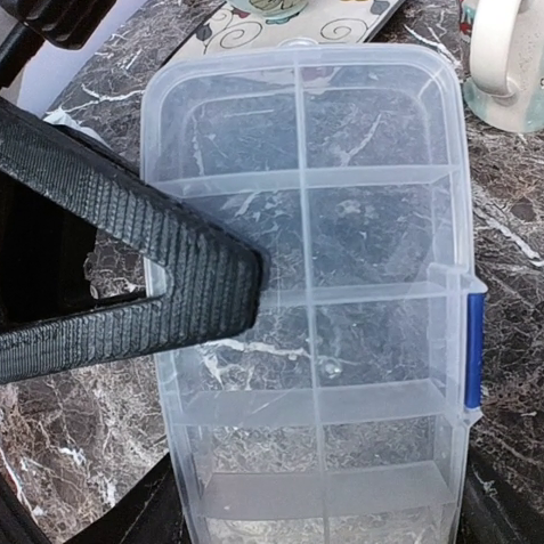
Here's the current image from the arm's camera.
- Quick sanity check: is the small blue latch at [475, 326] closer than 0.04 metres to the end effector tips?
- no
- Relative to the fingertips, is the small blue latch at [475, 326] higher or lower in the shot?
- higher
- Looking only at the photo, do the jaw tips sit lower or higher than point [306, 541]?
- higher
